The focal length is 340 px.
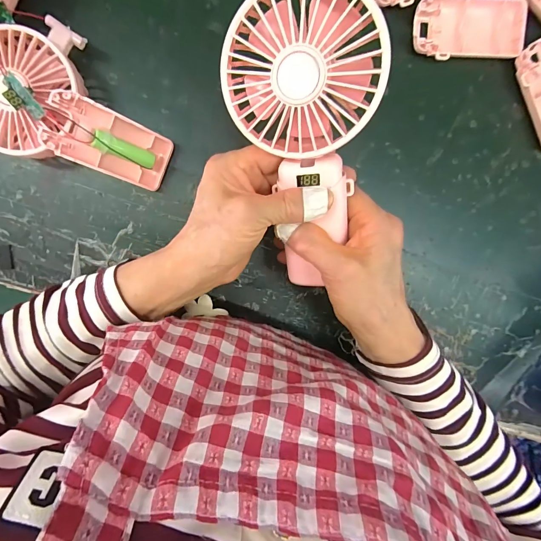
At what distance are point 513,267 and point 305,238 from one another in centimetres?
26.2

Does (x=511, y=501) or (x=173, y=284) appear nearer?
(x=173, y=284)

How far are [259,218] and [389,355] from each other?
129 millimetres

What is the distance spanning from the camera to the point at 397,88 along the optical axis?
0.306m

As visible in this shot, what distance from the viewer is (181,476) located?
0.141 m

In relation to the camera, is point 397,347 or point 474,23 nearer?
point 397,347

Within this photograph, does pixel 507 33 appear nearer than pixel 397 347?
No

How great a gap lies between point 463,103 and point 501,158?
0.213ft

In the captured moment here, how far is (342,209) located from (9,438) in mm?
224

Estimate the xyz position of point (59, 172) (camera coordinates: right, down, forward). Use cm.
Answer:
(-18.7, -8.7, 27.5)

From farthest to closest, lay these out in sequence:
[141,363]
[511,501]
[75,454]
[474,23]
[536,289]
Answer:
[536,289] > [474,23] > [511,501] > [141,363] > [75,454]

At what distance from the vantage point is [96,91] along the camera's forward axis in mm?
266

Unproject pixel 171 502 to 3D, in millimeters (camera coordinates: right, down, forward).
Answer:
(-40, 91, 133)

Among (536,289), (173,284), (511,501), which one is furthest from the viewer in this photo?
(536,289)

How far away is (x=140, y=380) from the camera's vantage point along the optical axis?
0.166 metres

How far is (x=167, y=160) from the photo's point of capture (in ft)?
0.913

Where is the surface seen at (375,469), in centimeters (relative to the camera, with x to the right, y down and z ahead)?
(4.8, 9.3, 16.9)

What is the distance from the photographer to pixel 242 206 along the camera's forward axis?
19.8 cm

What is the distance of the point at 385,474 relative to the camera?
167 mm

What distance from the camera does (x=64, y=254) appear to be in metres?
0.288

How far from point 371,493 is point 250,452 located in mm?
55

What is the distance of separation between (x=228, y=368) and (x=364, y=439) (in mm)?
81

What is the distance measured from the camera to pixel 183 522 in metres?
0.133
